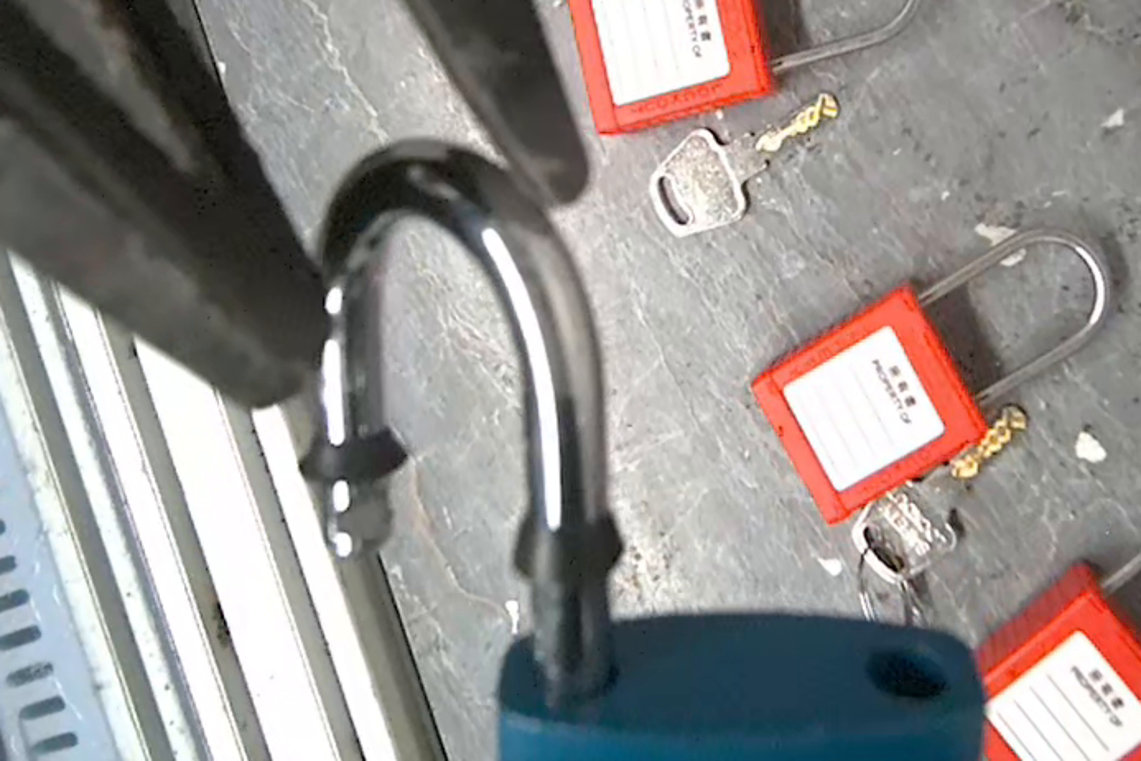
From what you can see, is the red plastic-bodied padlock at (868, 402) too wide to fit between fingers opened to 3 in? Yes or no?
no
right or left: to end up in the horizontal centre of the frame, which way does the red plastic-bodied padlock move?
left
